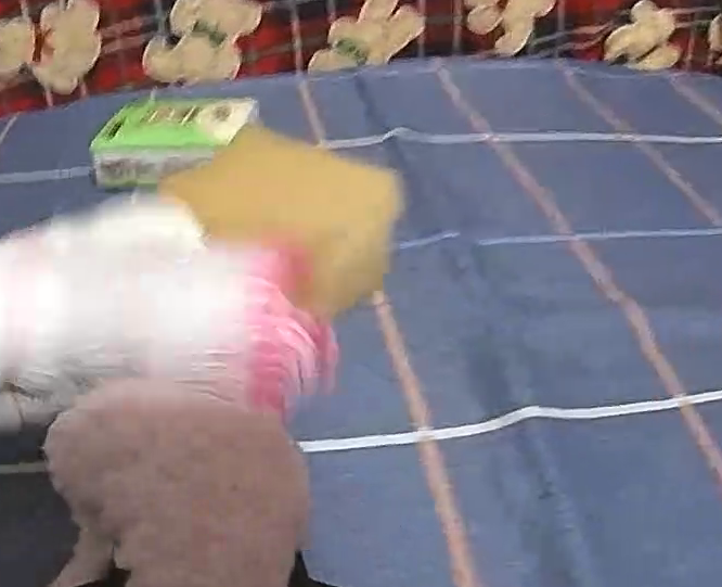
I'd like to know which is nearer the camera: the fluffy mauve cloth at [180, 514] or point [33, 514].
The fluffy mauve cloth at [180, 514].

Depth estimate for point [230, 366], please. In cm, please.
11.3 cm.

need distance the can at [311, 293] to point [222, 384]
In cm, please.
Not found.

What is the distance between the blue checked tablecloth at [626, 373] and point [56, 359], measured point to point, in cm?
17.1 cm.

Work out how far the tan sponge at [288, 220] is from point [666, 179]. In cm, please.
22.1 cm.

